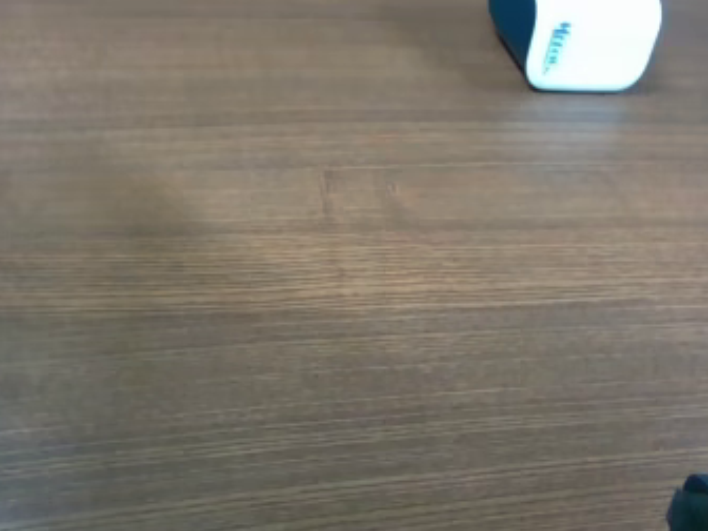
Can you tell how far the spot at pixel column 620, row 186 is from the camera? The depth is 15.9 inches.
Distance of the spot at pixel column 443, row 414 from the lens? Approximately 10.7 inches.
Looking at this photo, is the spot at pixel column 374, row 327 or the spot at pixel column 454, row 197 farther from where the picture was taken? The spot at pixel column 454, row 197 is the farther one.
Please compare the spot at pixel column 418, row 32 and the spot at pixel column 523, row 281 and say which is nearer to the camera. The spot at pixel column 523, row 281 is nearer the lens.
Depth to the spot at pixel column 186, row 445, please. The depth is 9.7 inches.
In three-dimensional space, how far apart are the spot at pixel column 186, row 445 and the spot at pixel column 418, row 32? Around 14.7 inches.
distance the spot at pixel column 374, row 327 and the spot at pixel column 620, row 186 Straight line: 7.6 inches.
